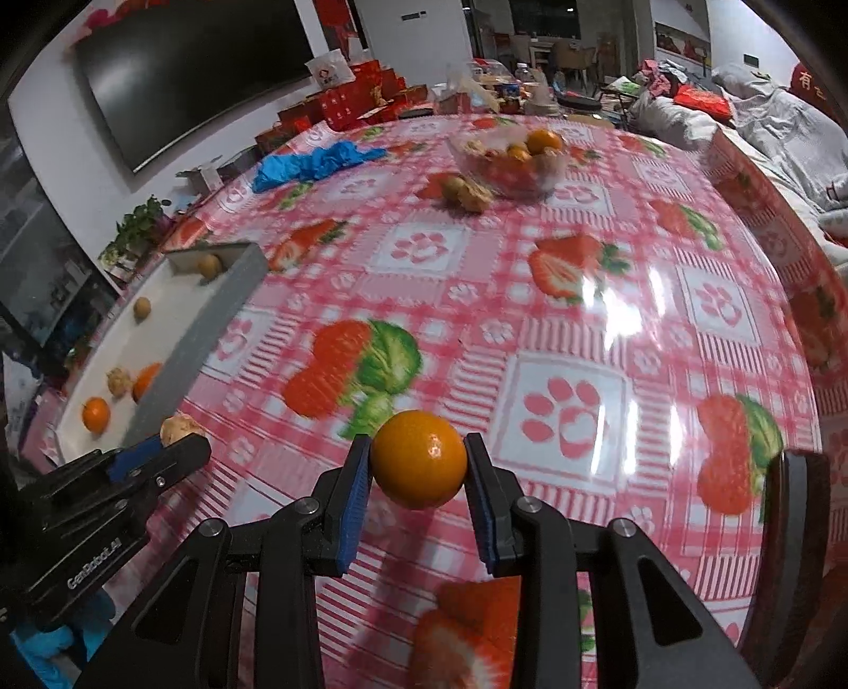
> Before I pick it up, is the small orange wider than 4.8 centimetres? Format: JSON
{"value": false}
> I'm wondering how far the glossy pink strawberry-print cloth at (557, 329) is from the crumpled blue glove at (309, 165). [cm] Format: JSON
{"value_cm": 46.3}
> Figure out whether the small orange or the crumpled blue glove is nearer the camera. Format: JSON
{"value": "small orange"}
